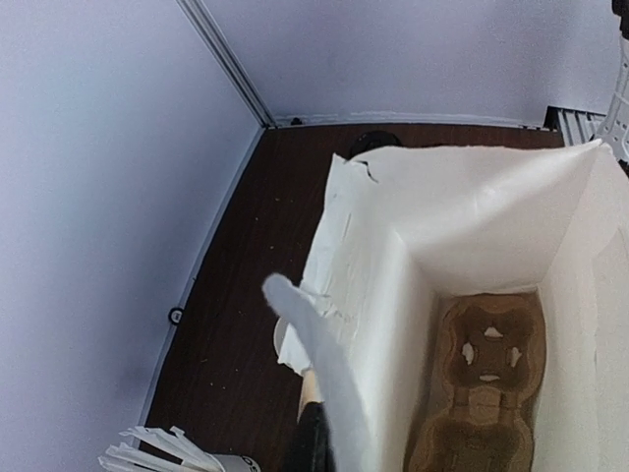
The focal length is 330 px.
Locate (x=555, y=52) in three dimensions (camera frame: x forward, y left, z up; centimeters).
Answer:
(44.1, -43.4, 36.1)

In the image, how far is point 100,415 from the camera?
0.48 meters

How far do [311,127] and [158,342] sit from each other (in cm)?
59.9

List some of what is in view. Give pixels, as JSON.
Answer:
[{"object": "brown cardboard cup carrier", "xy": [486, 384]}]

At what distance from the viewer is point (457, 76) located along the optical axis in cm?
57.7

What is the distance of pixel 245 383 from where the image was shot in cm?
51.7

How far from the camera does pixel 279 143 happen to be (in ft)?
2.53

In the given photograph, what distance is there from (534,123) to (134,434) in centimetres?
89.6

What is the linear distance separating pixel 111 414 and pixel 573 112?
1136 millimetres

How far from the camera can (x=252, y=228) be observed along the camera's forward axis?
0.67 meters

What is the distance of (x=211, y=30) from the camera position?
0.61 meters

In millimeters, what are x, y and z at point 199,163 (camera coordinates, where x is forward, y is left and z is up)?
(681, 275, 181)

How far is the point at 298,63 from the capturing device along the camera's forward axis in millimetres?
663

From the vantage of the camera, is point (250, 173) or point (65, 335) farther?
point (250, 173)

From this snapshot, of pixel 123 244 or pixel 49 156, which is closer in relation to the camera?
pixel 49 156

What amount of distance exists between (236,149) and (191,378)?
0.54 metres

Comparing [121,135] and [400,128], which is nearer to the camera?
[121,135]

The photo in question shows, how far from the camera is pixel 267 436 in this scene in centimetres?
46.1
